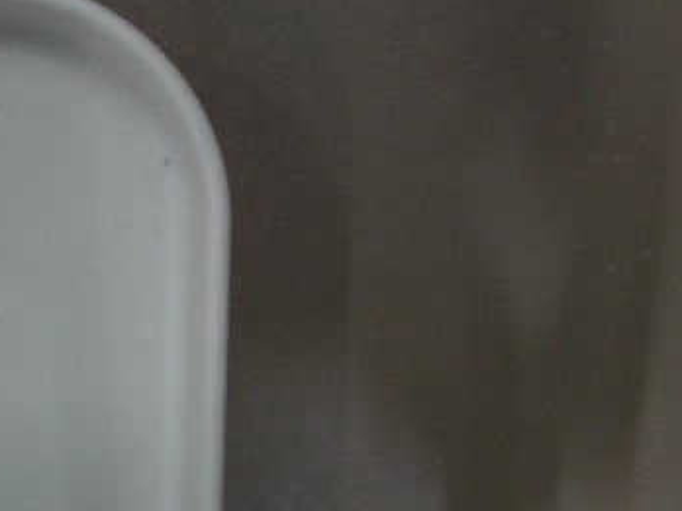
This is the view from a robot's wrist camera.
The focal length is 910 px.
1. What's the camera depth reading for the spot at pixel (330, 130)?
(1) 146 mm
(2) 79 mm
1
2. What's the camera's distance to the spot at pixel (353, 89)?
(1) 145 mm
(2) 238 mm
1
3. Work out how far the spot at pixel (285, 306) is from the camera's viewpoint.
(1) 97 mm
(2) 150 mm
2
